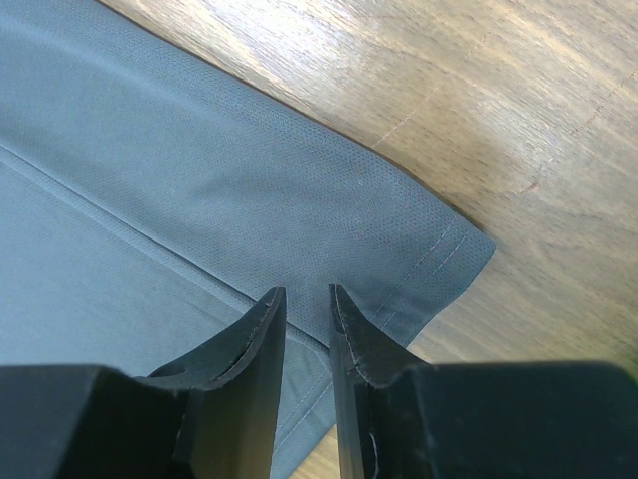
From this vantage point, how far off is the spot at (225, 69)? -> 160 mm.
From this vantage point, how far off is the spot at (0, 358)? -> 258 mm.
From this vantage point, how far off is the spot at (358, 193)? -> 161 mm.
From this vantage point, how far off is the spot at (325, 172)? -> 161 mm.
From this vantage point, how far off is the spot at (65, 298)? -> 224 mm.
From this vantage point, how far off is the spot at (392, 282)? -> 168 mm.
